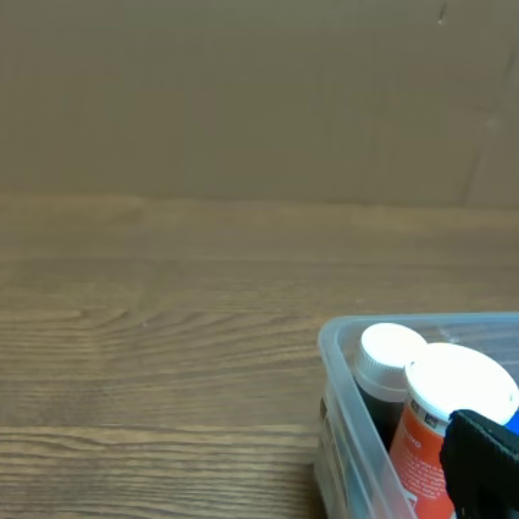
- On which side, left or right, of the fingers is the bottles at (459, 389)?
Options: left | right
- right
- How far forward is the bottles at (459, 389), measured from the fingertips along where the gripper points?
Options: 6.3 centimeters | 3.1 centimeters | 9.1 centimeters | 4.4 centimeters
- 4.4 centimeters
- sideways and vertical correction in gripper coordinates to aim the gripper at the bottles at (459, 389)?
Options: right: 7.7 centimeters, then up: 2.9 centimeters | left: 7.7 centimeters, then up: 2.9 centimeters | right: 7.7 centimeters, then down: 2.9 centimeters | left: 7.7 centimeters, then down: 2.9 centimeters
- right: 7.7 centimeters, then down: 2.9 centimeters
